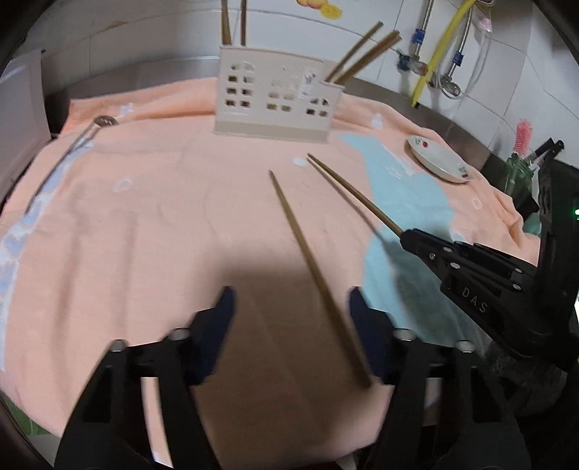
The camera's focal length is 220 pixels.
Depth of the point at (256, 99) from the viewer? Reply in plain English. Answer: About 27.8 cm from the camera.
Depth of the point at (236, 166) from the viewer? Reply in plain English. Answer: About 25.7 cm from the camera.
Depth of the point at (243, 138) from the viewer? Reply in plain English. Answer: About 31.4 cm from the camera.
